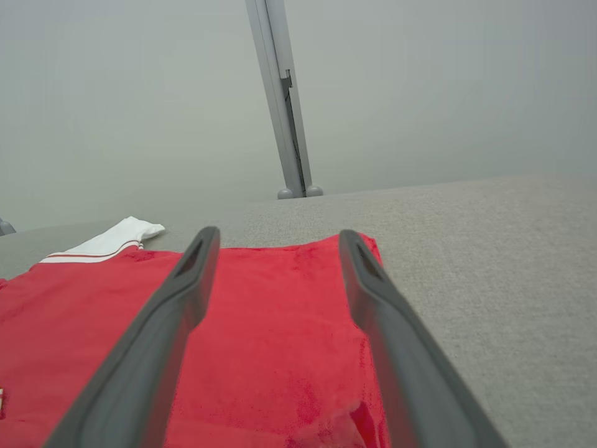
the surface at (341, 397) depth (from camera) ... 182 millimetres
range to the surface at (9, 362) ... 243 millimetres
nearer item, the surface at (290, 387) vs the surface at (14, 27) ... the surface at (290, 387)
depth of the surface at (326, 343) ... 214 millimetres
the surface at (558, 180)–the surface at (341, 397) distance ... 378 millimetres
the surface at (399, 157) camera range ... 655 millimetres
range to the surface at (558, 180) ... 371 millimetres
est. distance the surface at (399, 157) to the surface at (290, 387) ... 569 millimetres
